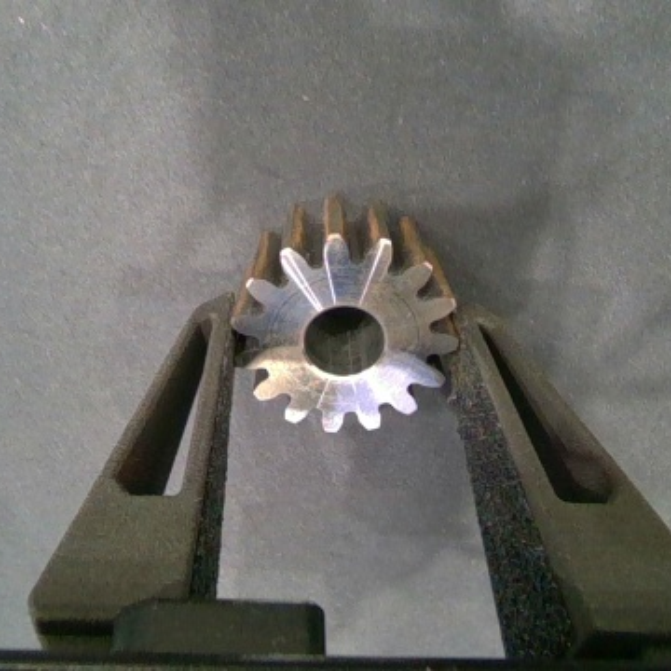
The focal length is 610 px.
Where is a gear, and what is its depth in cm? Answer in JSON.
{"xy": [340, 327], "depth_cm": 12.2}
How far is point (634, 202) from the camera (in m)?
0.13
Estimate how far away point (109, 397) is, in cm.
15.6
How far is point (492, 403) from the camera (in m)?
0.09
